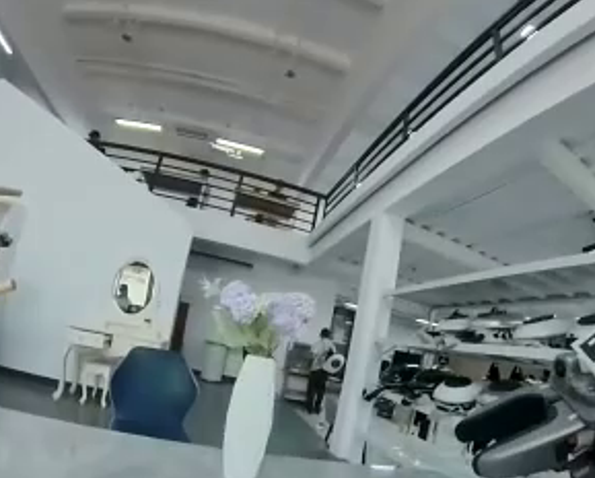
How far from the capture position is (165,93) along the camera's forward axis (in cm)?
702.2

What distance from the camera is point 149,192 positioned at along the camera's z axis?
3469 millimetres

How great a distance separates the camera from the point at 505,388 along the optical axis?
137.1cm

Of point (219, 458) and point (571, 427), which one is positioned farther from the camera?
point (219, 458)

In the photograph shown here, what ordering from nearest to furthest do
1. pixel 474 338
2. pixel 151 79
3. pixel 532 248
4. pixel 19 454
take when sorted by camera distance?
pixel 19 454
pixel 474 338
pixel 532 248
pixel 151 79

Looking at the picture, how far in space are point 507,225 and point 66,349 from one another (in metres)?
4.56

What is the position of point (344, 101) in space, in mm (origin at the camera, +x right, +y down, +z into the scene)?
(842, -2527, 5831)

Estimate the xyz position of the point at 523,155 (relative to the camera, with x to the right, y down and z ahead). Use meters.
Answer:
(1.413, -0.615, 1.816)

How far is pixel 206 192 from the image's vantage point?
18.106 feet

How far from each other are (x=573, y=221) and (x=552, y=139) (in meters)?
1.57

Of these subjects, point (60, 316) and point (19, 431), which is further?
point (60, 316)

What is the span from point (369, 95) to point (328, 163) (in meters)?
2.14

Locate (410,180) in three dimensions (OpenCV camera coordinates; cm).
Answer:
(93.3, -51.7, 263.0)

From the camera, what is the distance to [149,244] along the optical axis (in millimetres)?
3295

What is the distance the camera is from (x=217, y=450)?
19.81 inches

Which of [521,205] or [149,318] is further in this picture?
[149,318]

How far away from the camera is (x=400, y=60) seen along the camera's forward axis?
13.687ft

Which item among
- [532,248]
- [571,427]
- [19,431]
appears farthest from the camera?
[532,248]

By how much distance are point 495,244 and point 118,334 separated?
4.36 meters

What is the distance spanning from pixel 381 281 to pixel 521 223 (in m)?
1.67

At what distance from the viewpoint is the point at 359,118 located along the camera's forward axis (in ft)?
17.95

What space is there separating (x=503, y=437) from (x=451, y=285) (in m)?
1.91

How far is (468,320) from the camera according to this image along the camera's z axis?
1.81 metres
